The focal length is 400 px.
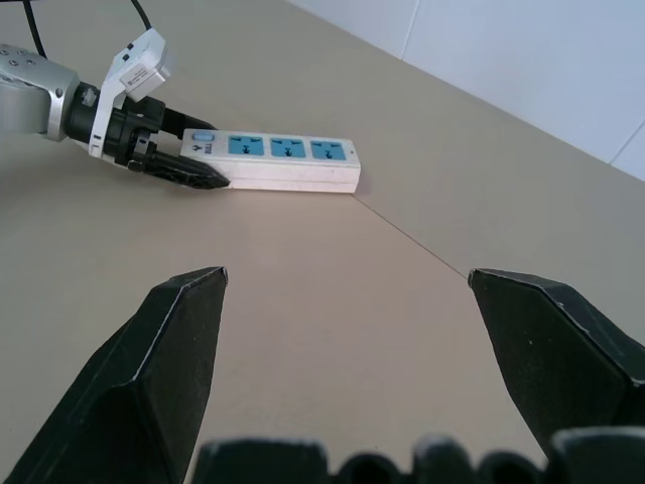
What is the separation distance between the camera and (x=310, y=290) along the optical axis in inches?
12.19

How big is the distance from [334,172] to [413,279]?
0.427 feet

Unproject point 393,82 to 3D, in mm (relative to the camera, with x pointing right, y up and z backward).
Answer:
(125, 257, -647)

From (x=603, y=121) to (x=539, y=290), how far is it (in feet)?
1.94

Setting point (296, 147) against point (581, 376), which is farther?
point (296, 147)

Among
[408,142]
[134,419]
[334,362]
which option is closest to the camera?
[134,419]

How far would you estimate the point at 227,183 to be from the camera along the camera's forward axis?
37.7cm

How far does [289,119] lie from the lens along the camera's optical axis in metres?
0.49

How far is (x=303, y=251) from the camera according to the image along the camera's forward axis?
341 millimetres

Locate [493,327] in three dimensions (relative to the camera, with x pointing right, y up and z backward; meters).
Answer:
(0.041, -0.020, -0.092)

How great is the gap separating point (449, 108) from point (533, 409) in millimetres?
607

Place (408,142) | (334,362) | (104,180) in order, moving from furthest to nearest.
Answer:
(408,142) > (104,180) > (334,362)

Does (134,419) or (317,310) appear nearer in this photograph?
(134,419)

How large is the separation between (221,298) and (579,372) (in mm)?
77

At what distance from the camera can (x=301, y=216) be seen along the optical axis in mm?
374

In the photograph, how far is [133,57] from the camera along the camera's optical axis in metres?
0.31

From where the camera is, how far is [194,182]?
362 mm

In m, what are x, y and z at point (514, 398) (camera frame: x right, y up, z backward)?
(0.042, -0.034, -0.084)

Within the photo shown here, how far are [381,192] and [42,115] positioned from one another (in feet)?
1.00

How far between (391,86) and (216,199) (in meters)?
0.40

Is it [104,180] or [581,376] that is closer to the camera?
[581,376]

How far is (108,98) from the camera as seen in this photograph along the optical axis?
0.31 m

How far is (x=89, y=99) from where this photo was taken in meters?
0.32
